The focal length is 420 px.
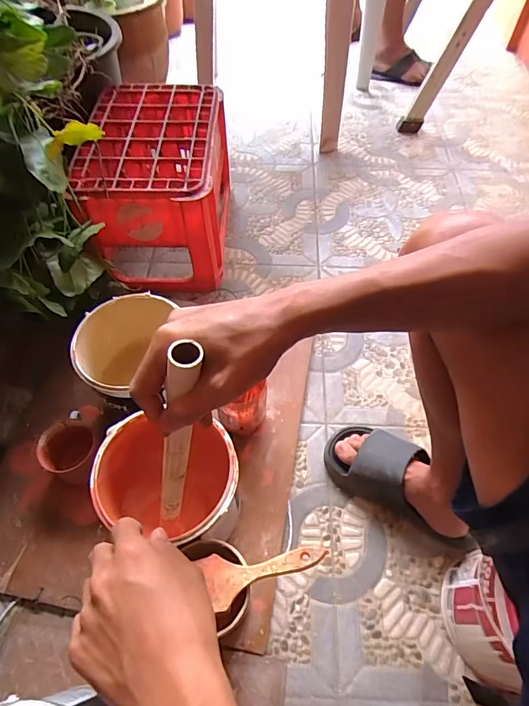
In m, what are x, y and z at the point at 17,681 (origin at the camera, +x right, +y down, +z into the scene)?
(-0.330, 0.438, 0.564)

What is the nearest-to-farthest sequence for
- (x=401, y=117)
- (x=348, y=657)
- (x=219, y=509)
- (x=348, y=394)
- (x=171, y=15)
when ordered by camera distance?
1. (x=219, y=509)
2. (x=348, y=657)
3. (x=348, y=394)
4. (x=401, y=117)
5. (x=171, y=15)

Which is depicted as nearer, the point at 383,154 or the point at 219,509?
the point at 219,509

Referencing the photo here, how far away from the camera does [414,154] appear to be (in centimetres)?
121.7

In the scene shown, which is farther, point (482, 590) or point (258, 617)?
point (258, 617)

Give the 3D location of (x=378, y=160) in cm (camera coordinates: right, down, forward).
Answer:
(32.6, -55.1, 120.9)

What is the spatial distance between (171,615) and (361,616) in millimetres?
473

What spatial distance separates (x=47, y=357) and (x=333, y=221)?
31.69 inches

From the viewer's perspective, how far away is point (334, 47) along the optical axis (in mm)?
1133

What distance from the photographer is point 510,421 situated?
44.5 centimetres

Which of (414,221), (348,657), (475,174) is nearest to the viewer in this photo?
(348,657)

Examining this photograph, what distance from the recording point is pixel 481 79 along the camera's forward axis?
144.7cm

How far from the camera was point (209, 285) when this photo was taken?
976mm

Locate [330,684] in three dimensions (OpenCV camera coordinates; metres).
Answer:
(0.089, 0.450, 0.573)

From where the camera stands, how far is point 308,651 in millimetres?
593

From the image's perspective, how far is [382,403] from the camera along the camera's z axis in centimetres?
80.4

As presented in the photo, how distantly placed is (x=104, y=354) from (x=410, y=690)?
69.4 centimetres

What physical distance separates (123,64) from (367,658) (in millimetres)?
1305

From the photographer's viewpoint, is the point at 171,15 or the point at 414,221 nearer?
the point at 414,221

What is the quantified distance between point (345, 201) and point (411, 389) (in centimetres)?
55.8

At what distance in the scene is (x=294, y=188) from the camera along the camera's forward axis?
1135 millimetres

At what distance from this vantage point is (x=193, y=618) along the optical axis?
25.4 cm

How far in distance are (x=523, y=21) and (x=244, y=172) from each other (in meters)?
1.106
